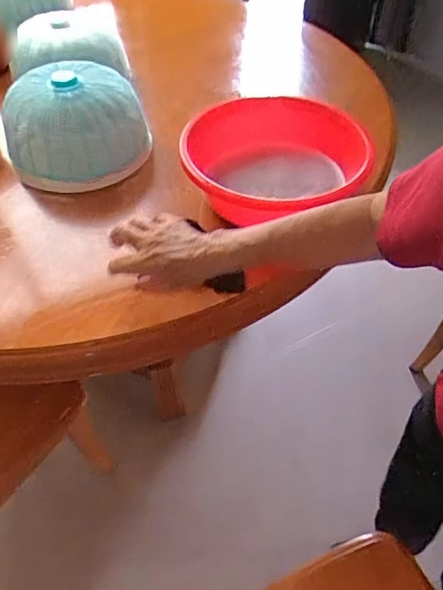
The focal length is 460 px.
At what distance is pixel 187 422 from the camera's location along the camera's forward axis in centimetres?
150.3

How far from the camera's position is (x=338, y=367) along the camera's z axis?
1518mm

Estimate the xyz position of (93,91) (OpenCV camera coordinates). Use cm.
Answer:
(-20.1, -32.0, 72.2)

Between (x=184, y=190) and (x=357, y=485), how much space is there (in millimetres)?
1224

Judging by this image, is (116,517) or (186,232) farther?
(116,517)

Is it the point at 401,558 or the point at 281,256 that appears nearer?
the point at 281,256

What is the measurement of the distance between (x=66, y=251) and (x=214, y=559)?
124.2 centimetres

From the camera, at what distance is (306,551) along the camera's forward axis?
4.916 ft

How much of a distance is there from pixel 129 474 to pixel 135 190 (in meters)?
1.003

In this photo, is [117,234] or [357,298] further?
[357,298]

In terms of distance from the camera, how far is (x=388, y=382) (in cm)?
152.2

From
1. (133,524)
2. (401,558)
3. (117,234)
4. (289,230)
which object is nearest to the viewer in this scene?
(289,230)

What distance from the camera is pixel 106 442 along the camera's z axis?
4.588ft

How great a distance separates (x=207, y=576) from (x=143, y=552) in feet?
0.740

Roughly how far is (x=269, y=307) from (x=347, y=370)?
3.108 feet

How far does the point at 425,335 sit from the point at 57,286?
1238 millimetres

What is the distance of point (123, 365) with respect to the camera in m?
0.610

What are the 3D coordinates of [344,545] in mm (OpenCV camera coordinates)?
(192, 392, 719)

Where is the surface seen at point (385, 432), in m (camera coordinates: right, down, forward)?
(0.545, 0.457, 1.525)

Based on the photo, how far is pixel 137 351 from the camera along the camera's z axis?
599mm

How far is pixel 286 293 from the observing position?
674 mm

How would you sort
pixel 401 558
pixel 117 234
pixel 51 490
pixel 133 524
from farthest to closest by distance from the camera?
pixel 133 524, pixel 51 490, pixel 401 558, pixel 117 234

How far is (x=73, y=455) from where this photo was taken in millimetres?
1342
